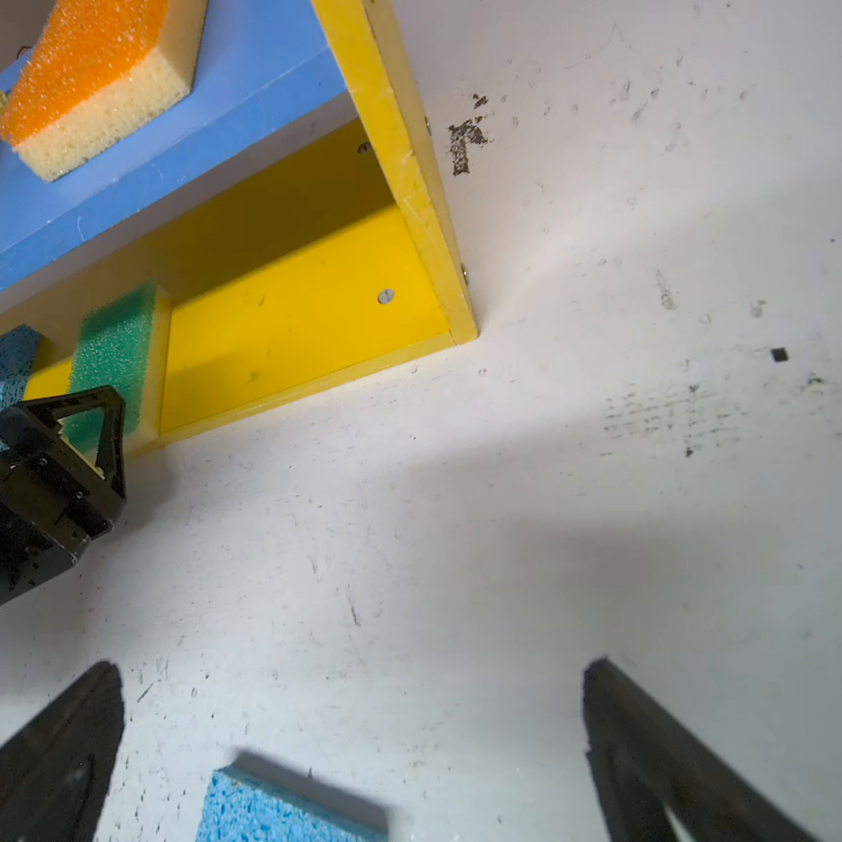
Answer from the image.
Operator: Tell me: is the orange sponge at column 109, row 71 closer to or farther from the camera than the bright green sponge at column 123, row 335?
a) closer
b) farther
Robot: a)
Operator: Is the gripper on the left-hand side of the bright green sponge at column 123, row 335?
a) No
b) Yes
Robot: a)
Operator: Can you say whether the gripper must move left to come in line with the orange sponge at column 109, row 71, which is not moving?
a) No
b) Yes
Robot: b)
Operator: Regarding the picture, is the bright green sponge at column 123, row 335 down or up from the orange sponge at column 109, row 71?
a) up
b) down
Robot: b)
